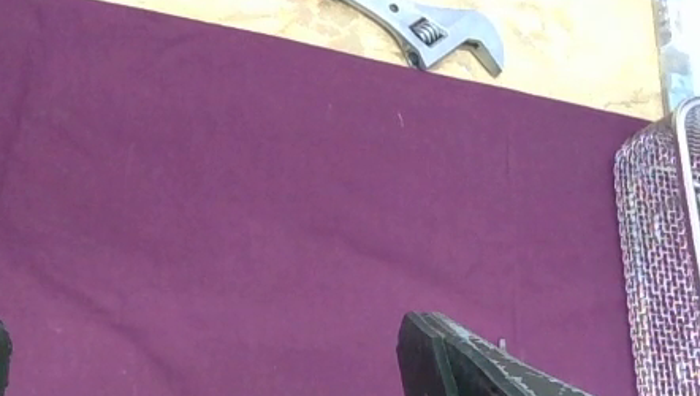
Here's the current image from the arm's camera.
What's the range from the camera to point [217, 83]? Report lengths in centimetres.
40.3cm
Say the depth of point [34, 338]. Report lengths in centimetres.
32.1cm
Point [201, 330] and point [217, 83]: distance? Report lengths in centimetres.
14.7cm
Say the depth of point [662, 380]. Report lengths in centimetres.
42.7cm
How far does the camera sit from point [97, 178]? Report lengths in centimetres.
35.8cm
